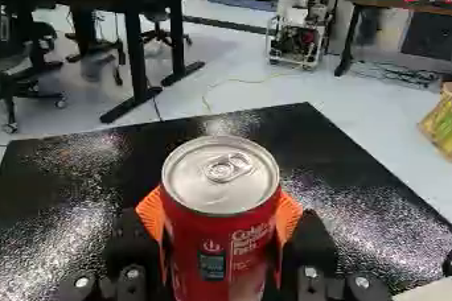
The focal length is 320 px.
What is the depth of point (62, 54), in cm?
299.8
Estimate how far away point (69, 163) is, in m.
0.402
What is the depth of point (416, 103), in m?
2.419
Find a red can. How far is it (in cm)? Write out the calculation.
Pixel: (221, 185)
Opposite edges: (168, 233), (274, 233)
Size in pixels = 274 − 168 = 106 px
Real size ≈ 5.0 cm
Distance from the camera = focal length × real size ÷ size in pixels = 320 × 5.0 ÷ 106 = 15.1 cm
